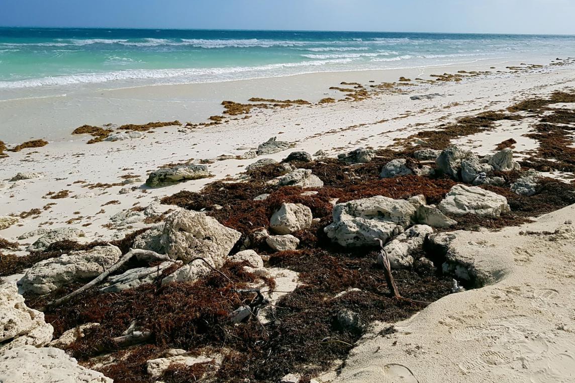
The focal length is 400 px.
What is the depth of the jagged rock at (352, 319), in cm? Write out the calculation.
Edge pixels: (336, 319), (362, 320)
True size ≈ 23.6 cm
Apparent size = sqrt((362 - 336)^2 + (320 - 319)^2) = 26 px
Distance = focal length * true size / apparent size = 400 * 23.6 / 26 = 363.1 cm
